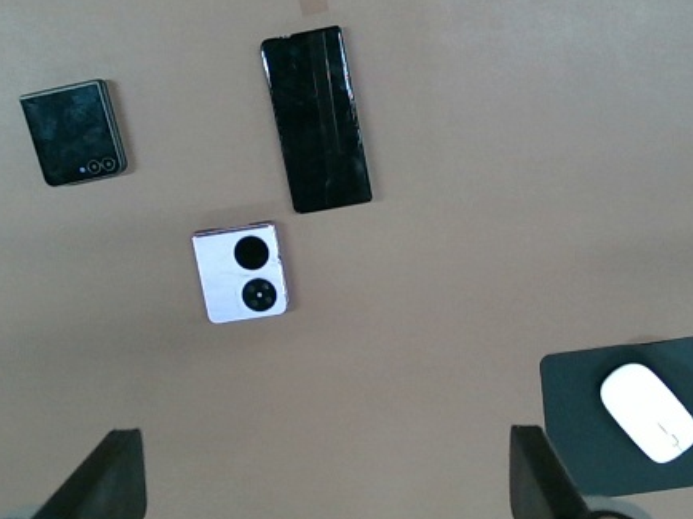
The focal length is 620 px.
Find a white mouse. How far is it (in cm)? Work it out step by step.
Pixel: (650, 411)
Opposite edges: (626, 431), (671, 391)
Size in the image = sqrt((671 - 626)**2 + (431 - 391)**2) = 60 px
Actual size ~ 5.8 cm
Depth = focal length * actual size / size in the image = 620 * 5.8 / 60 = 59.9 cm
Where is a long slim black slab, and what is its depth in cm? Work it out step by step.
Pixel: (318, 122)
Opposite edges: (299, 32), (334, 208)
Size in the image = sqrt((334 - 299)**2 + (208 - 32)**2) = 179 px
Actual size ~ 15.6 cm
Depth = focal length * actual size / size in the image = 620 * 15.6 / 179 = 54.0 cm
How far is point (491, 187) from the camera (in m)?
0.565
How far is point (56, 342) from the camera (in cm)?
58.7
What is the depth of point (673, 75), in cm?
54.9
